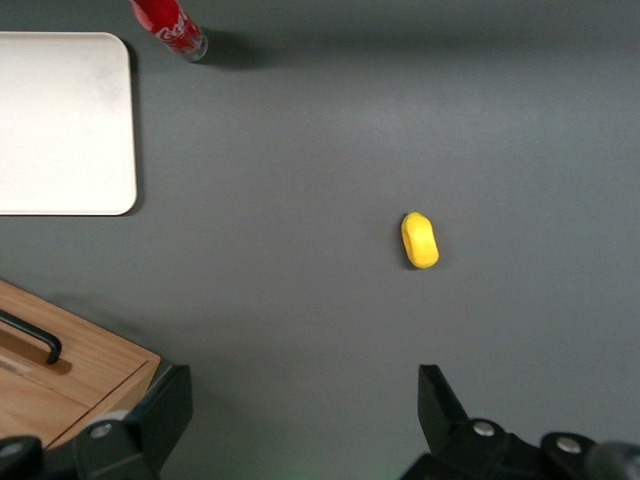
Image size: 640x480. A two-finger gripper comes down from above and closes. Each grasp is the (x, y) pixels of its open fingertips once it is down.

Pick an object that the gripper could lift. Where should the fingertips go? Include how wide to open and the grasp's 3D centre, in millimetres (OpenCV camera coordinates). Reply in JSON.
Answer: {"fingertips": [[397, 244], [436, 235]], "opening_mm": 59, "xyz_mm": [137, 0, 573]}

